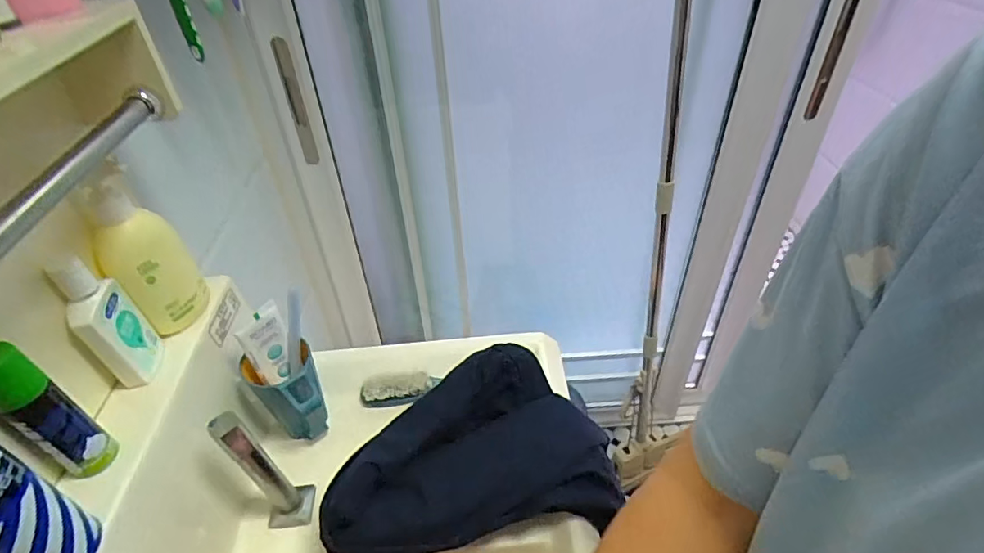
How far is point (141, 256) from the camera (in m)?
0.464
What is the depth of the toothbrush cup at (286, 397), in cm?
58.1
